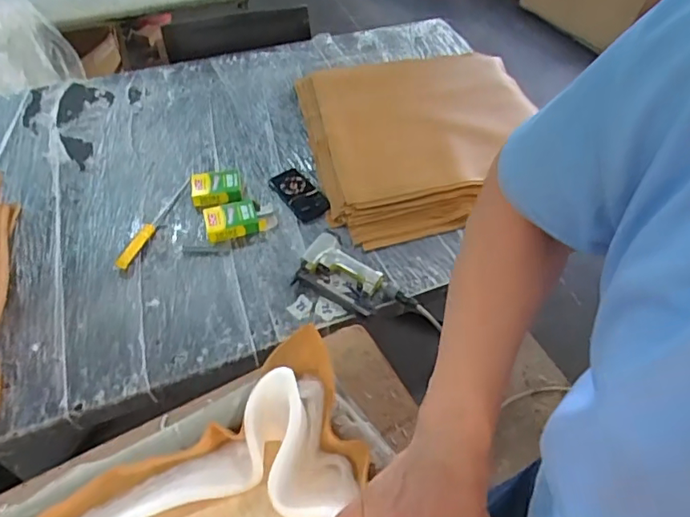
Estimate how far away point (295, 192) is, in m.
1.261
